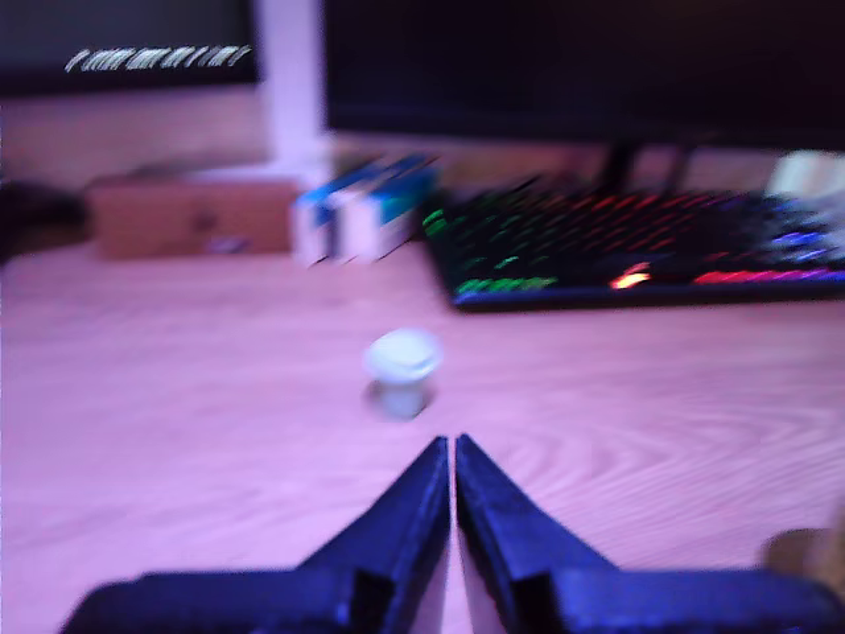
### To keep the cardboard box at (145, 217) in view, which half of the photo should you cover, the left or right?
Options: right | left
right

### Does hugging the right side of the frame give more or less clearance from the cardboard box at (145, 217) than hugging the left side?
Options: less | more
more

